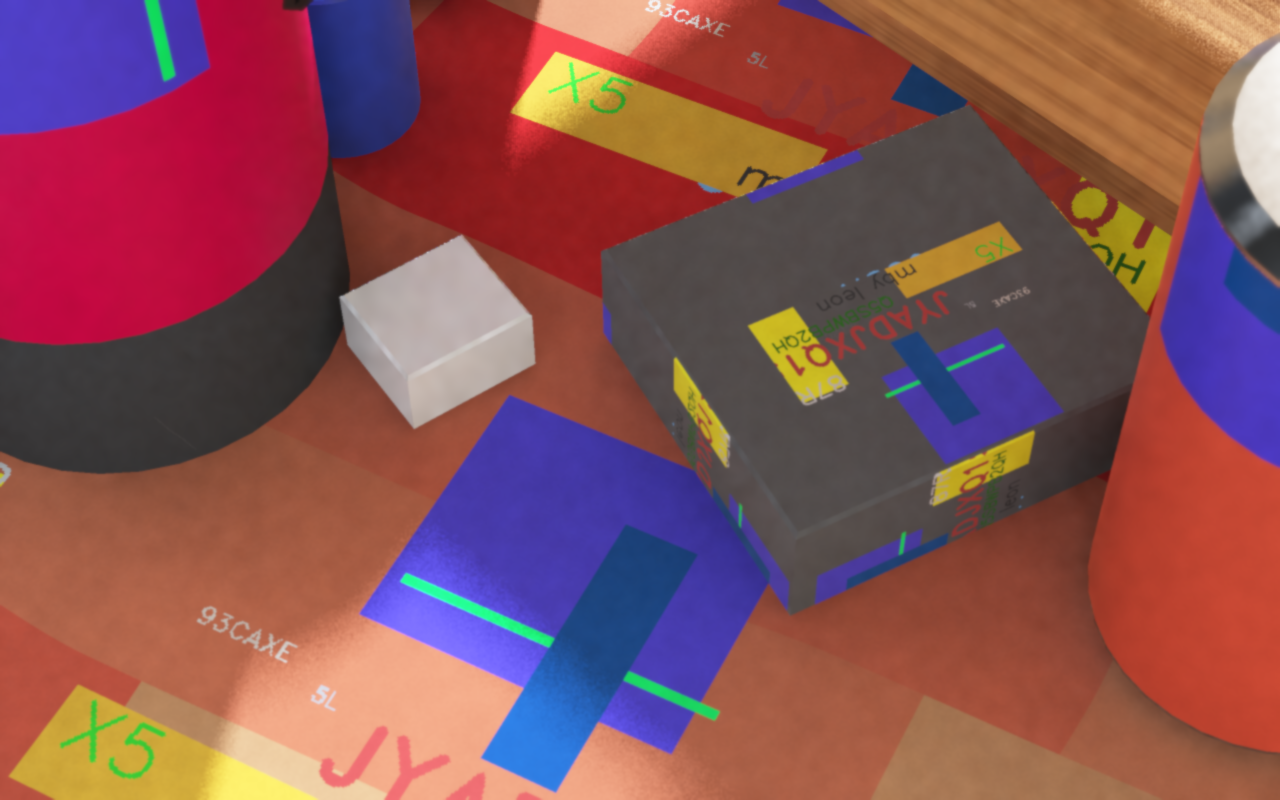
> Please report the distance between the lens and the block at x=438, y=330. In centimeters, please. Roughly is fine.
45 cm
> Please tell me the depth of the box at x=878, y=352 as seen from the camera. In centimeters, please. Roughly is fine.
43 cm
> Checking: how far is pixel x=13, y=7 from my camera right now (centimeters)? Roughly is fine.
36 cm
> How far is pixel x=1252, y=115 from where the picture was taken (centimeters)? Roughly is fine.
34 cm
> Which one is farther, camera-wise: pixel x=1239, y=179 or pixel x=1101, y=560?
pixel x=1101, y=560
> Work out how far pixel x=787, y=280 is from the camera's viewpoint. In centimeters, please. Roughly is fine.
45 cm
